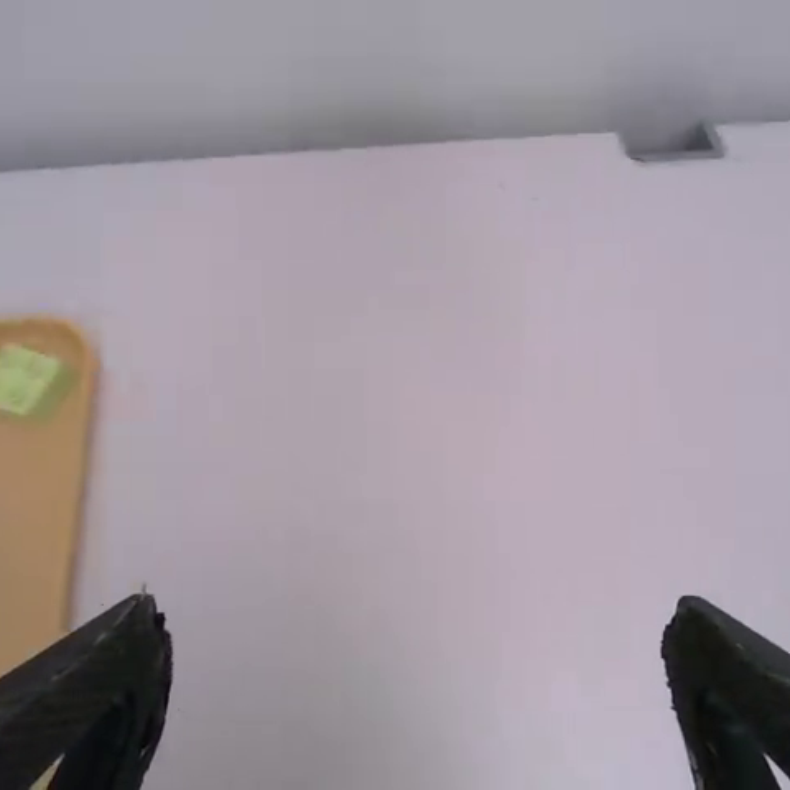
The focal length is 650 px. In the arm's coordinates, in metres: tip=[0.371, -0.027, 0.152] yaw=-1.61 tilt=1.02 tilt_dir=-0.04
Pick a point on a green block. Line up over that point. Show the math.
Green block: at (22, 382)
Where the gripper would land: (411, 739)
Gap right in the picture: about -0.184 m
Gap up in the picture: about 0.148 m
Picture right, in the arm's axes = (cos(yaw), sin(yaw)) = (cos(-1.61), sin(-1.61)) = (-0.039, -0.999)
Picture up, in the arm's axes = (-sin(yaw), cos(yaw)) = (0.999, -0.039)
Move = gap right * picture right + gap up * picture up = -0.184 * (-0.039, -0.999) + 0.148 * (0.999, -0.039) = (0.155, 0.178) m
Goal = tip + move = (0.371, -0.027) + (0.155, 0.178) = (0.526, 0.151) m
Length of the move = sqrt(0.155^2 + 0.178^2) = 0.236 m
Lined up before moving (within 0.02 m)? 0.236 >= 0.02, so no
